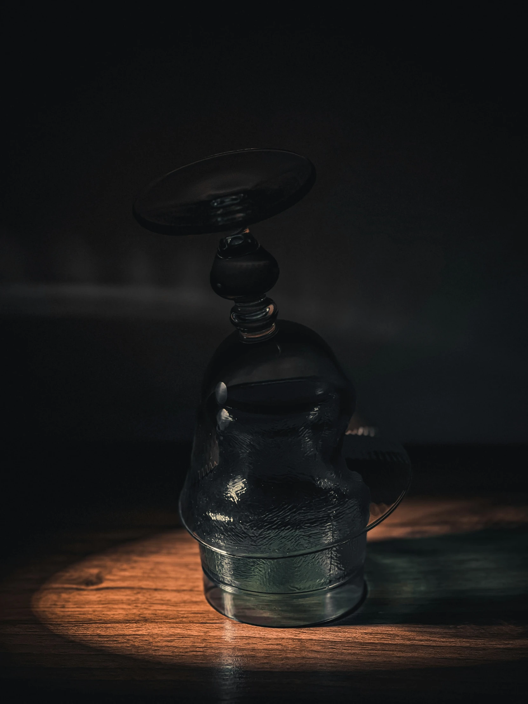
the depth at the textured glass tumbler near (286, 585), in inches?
roughly 17 inches
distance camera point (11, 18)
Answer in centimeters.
roughly 54 centimeters
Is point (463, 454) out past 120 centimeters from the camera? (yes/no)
no
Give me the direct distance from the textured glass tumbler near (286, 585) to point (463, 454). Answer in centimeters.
roughly 18 centimeters
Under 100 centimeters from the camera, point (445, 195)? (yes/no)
yes
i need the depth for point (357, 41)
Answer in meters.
roughly 0.53 meters
